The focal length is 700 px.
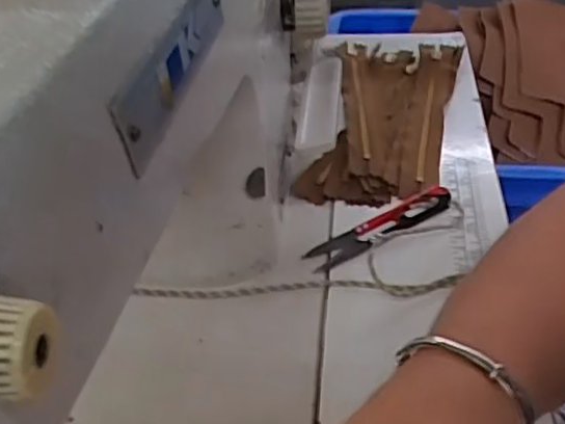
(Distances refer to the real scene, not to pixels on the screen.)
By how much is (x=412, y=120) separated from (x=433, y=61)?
8.5 centimetres

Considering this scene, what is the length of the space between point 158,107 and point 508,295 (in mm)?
180

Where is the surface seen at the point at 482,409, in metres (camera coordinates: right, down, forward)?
(0.077, 0.076, 0.269)

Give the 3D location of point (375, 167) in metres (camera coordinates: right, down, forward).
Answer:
(0.062, -0.030, 0.470)

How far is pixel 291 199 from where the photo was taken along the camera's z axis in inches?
18.22

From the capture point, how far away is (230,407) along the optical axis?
0.34 m

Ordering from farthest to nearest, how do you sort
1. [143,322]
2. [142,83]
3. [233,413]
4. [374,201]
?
[374,201] → [143,322] → [233,413] → [142,83]

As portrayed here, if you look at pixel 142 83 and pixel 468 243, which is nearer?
pixel 142 83

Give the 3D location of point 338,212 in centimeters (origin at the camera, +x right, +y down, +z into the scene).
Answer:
(3.7, 0.0, 46.3)

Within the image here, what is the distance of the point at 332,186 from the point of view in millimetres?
463

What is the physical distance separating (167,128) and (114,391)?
0.618 ft

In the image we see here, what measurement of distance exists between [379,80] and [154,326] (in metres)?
0.30

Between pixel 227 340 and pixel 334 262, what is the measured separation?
0.09 m

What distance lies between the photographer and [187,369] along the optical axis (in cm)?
36.5

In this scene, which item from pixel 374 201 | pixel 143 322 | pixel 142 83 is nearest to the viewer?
pixel 142 83

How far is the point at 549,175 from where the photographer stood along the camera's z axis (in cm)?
59.2

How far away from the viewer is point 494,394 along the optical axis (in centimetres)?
27.5

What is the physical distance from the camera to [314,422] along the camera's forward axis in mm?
332

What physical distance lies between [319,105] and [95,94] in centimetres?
25.9

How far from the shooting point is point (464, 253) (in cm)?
41.8

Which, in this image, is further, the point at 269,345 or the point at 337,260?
the point at 337,260

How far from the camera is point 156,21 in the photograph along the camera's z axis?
213mm

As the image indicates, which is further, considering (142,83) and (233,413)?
(233,413)
